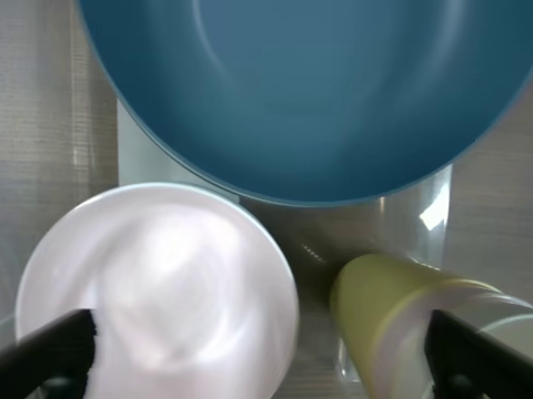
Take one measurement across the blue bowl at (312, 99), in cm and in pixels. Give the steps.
Actual size ≈ 16.9 cm
Edge pixels: (123, 103), (510, 103)
Apparent size = 510 - 123 = 387 px
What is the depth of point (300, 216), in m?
0.233
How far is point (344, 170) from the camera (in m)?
0.191
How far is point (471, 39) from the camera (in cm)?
18.8
